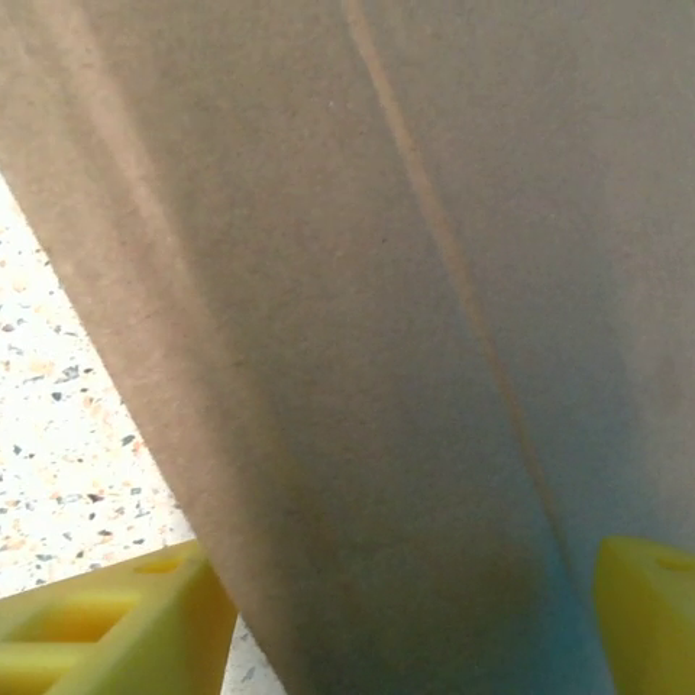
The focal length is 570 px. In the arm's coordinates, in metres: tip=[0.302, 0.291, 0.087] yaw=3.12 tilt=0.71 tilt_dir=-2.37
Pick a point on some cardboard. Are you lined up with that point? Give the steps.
Cardboard: at (426, 275)
Spot straight below the gripper: (415, 563)
Error right in the image ≈ -0.003 m
Error up in the image ≈ 0.046 m
Image right, in the arm's axes = (cos(yaw), sin(yaw)) = (cos(3.12), sin(3.12)) = (-1.000, 0.022)
Image up, in the arm's axes = (-sin(yaw), cos(yaw)) = (-0.022, -1.000)
Move = error right × image right + error up × image up = -0.003 × (-1.000, 0.022) + 0.046 × (-0.022, -1.000) = (0.002, -0.046) m
New position = tip + move = (0.302, 0.291) + (0.002, -0.046) = (0.304, 0.245) m
Length of the move = √(0.002² + (-0.046)²) = 0.046 m
Lined up (within 0.02 m)? 0.046 ≥ 0.02, so no
